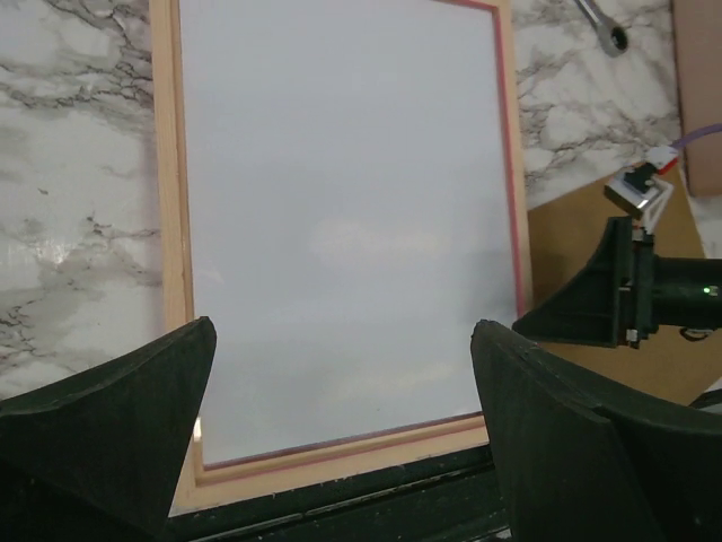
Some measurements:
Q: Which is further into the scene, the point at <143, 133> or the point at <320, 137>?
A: The point at <320, 137> is deeper.
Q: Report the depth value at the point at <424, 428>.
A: 40.7 cm from the camera.
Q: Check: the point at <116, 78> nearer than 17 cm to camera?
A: nope
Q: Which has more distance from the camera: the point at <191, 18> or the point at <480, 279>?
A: I'd go with the point at <480, 279>.
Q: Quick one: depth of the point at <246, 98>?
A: Approximately 36.0 cm.
